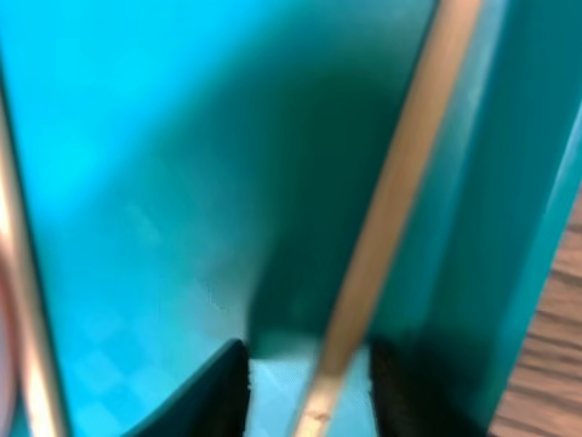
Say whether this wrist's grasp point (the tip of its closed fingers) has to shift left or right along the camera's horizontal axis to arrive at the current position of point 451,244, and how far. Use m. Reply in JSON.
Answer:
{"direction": "right", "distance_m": 0.031}

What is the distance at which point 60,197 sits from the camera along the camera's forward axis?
0.10 meters

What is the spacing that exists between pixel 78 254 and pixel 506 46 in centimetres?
11.0

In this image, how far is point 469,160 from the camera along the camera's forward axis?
8.0cm

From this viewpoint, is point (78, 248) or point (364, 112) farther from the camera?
point (78, 248)

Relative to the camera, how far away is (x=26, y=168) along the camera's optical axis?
10.1 cm

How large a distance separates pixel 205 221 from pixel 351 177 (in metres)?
0.04

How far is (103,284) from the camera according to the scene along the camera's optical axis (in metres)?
0.11

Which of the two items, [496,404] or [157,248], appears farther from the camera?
[157,248]

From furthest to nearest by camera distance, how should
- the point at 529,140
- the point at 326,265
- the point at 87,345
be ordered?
the point at 87,345
the point at 326,265
the point at 529,140

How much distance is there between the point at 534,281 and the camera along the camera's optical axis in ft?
0.23

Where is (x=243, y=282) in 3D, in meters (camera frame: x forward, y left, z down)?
(0.097, 0.012, 0.016)

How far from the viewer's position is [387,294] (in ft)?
0.30

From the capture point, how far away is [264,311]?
9.8 cm

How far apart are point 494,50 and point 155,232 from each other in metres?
0.09

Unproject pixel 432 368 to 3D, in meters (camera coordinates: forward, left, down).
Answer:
(0.090, -0.033, 0.035)

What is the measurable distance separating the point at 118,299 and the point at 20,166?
0.135 ft

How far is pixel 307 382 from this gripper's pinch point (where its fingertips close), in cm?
1.0

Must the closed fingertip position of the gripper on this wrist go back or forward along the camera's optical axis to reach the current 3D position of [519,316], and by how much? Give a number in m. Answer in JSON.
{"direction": "back", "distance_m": 0.023}

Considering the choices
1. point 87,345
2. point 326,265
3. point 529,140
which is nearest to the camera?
point 529,140

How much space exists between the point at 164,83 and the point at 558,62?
7.8 centimetres

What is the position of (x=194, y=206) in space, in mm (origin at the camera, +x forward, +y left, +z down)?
(95, 23, -3)

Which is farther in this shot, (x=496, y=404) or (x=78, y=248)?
(x=78, y=248)

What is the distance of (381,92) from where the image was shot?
80mm

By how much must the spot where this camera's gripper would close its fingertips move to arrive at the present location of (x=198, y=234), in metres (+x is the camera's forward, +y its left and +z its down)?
(0.002, 0.027, -0.030)

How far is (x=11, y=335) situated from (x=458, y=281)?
0.379ft

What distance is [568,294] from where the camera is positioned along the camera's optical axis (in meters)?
0.09
